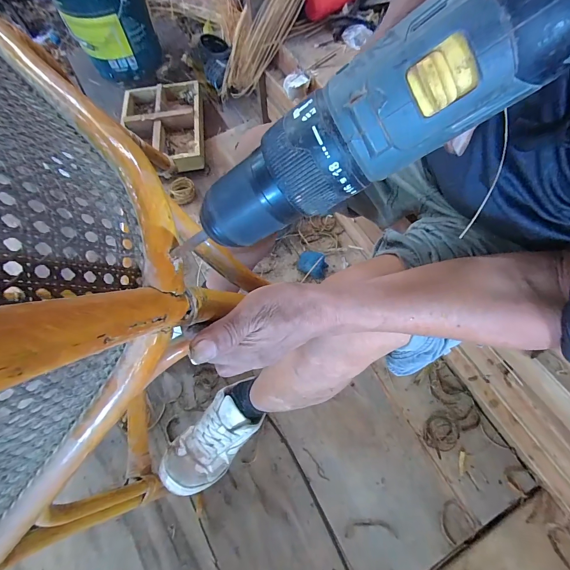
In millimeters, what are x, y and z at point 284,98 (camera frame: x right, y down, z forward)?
(0, -486, 803)

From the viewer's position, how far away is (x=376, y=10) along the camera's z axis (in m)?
0.696

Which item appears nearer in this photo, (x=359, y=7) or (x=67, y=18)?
(x=359, y=7)

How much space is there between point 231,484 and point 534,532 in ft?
1.920

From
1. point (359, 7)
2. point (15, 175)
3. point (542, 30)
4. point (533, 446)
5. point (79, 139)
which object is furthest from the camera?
point (359, 7)

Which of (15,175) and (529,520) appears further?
(529,520)

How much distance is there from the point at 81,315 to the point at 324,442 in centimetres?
63.0

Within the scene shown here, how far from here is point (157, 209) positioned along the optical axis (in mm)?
215

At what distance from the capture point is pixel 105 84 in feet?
3.828

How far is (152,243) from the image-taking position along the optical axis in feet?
0.678

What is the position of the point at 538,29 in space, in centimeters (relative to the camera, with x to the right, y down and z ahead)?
(8.3, -8.4, 10.0)

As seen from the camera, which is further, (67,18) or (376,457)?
(67,18)

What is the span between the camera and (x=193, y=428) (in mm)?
563

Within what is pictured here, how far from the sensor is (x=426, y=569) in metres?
0.564

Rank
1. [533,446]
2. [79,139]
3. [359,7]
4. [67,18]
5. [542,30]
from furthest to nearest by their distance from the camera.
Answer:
[67,18], [359,7], [533,446], [79,139], [542,30]

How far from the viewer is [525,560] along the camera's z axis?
561 mm

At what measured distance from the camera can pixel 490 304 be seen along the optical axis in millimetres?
251

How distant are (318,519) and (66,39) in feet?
7.291

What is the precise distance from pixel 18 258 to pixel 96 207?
0.212ft

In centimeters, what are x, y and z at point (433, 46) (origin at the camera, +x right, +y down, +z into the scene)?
(5.2, -8.3, 10.6)

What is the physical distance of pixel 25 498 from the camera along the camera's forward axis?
0.248 meters

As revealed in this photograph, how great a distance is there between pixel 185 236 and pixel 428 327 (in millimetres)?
235

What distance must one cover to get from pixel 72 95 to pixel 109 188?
11.2cm
